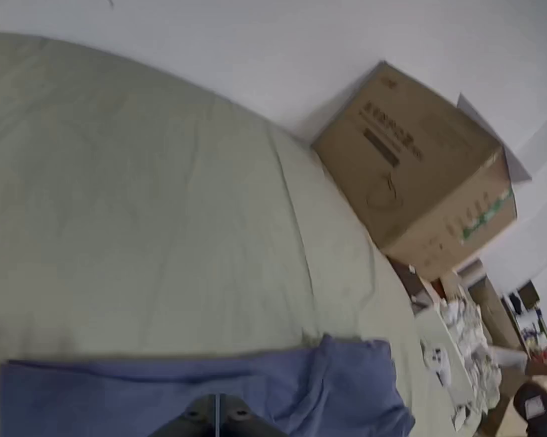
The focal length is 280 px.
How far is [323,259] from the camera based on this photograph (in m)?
0.51

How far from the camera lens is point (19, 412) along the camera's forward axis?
0.310ft

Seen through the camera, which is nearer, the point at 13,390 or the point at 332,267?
the point at 13,390

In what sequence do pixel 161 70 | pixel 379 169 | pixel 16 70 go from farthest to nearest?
pixel 379 169 > pixel 161 70 > pixel 16 70

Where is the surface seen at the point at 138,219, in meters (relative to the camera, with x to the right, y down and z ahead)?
(-0.148, -0.003, 0.291)

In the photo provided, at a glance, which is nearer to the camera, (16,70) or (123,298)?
(123,298)

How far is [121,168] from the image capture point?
33.5 centimetres

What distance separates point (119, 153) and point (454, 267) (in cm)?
123.0

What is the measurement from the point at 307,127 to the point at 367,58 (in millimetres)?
386

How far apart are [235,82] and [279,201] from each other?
1.982 ft

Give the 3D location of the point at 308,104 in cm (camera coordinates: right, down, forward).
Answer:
(15.0, -45.6, 108.9)

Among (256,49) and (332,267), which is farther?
(256,49)

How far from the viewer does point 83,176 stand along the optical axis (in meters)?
0.28

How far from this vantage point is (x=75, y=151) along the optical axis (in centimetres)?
30.2

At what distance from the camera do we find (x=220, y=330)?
10.07 inches

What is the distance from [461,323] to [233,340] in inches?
28.30

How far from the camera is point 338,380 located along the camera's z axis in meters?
0.29

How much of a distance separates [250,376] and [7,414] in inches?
8.21

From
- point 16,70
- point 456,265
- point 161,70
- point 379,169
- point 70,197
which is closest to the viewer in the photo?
point 70,197

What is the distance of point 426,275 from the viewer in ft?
3.37

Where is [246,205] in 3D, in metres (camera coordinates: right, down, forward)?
(-0.044, -0.022, 0.464)

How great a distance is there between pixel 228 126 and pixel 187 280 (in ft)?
1.73

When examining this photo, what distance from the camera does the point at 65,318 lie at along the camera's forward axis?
0.17 meters
